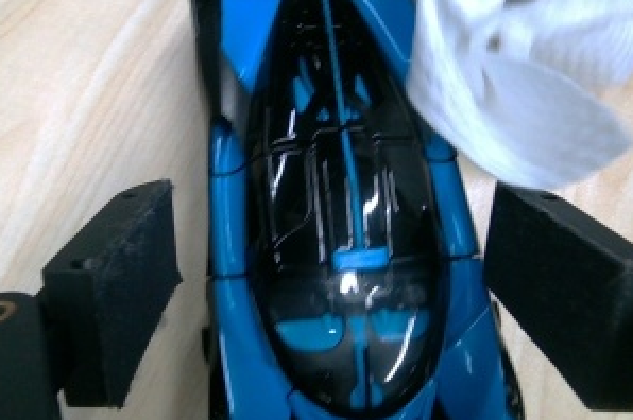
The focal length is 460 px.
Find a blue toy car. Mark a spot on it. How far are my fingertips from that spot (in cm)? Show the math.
Where the fingertips would meet: pixel (330, 209), depth ≈ 11.4 cm
Blue toy car: pixel (355, 342), depth ≈ 9.1 cm
Forward = object depth − fingertip depth = 9.1 − 11.4 = -2.3 cm
Right of the fingertips ≈ 0.3 cm
Down from the fingertips ≈ 2.5 cm
Straight-line distance = √(forward² + right² + down²) = √((-2.3)² + 0.3² + 2.5²) = 3.4 cm
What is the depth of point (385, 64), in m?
0.104
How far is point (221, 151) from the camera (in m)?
0.100
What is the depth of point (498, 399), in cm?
8.7
